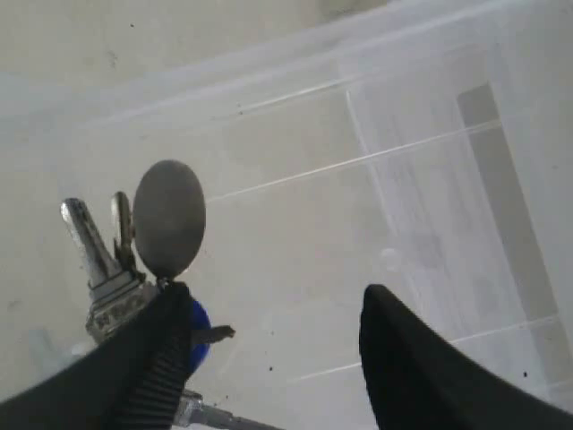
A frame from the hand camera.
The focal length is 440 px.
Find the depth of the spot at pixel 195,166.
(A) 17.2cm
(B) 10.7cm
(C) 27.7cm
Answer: C
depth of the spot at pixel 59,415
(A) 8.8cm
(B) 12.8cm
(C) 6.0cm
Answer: C
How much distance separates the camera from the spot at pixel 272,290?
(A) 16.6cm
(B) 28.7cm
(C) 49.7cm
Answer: B
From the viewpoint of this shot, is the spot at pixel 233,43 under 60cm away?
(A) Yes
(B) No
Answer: A
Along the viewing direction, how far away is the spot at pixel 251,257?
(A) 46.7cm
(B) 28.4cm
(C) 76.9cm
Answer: B
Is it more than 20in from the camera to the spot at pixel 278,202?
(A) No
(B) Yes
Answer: A
